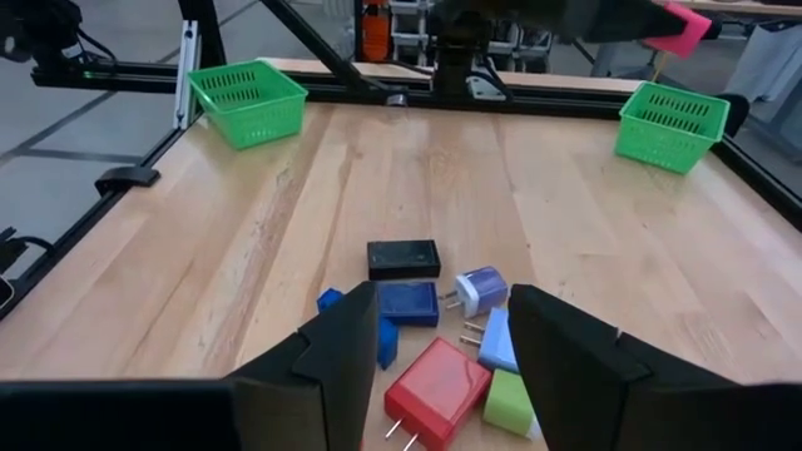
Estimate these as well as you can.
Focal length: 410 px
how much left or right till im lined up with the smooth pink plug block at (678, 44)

Right by 22.8 cm

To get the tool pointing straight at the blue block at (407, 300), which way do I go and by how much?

Left by 0.8 cm, down by 10.6 cm

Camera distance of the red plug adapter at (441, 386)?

24.9 cm

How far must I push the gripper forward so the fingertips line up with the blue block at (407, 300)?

17.9 cm

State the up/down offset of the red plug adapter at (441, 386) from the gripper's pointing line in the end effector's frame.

Down by 12.3 cm

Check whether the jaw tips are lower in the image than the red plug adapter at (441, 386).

No

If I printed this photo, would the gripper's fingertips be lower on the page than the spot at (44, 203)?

Yes

